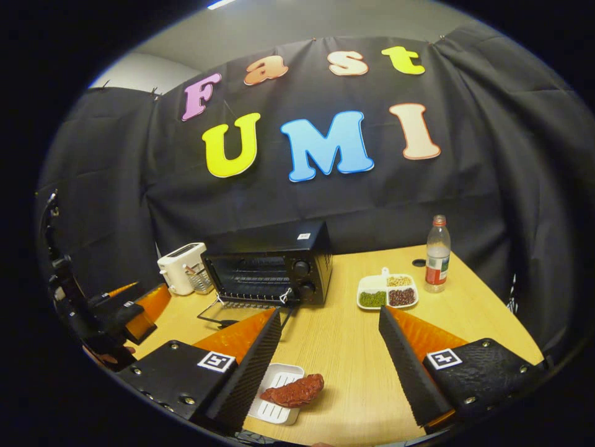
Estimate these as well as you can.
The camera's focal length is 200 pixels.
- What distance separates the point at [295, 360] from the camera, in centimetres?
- 30.0 centimetres
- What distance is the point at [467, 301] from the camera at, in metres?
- 0.304 metres
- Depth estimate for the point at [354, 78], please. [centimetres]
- 61.3 centimetres
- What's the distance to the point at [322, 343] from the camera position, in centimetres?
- 33.8 centimetres
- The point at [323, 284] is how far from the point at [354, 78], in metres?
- 0.913 metres
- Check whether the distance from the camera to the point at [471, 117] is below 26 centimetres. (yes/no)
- no
